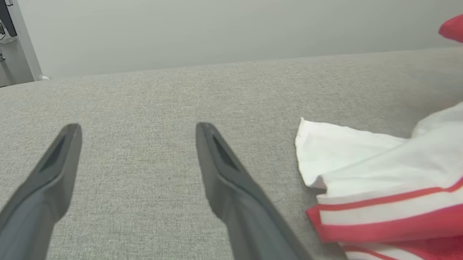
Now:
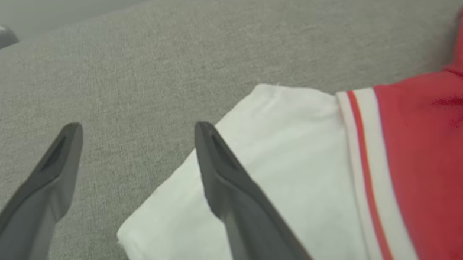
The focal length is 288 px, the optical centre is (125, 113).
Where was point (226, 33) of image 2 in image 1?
[172, 90]
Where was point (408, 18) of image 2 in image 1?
[280, 98]
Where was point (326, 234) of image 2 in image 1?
[171, 183]
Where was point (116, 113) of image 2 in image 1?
[89, 116]
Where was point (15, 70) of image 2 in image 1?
[42, 89]
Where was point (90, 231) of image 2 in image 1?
hidden
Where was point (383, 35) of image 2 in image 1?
[259, 103]
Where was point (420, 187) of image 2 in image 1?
hidden
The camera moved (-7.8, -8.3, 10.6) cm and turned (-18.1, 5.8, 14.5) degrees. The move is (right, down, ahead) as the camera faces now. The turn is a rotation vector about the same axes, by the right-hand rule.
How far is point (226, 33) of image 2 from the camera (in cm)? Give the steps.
Match in image 1: (172, 90)
Lens distortion: small
With the camera's turn undone = (172, 90) rotated by (18.1, -5.8, -14.5) degrees = (125, -14)
Shift in x = 125 - 226 = -101 px
Pixels from centre = 125 - 125 = 0 px
Depth = (focal length × move right - pixels from centre × move ahead) / shift = (288 × (-7.8) - 0 × 10.6) / (-101) = (-2246.4 - 0) / (-101) = -2246.4 / (-101) = 22.2 cm
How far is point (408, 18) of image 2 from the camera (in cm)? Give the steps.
Match in image 1: (280, 98)
Lens distortion: too large to triangulate
Estimated depth ≈ 18.6 cm
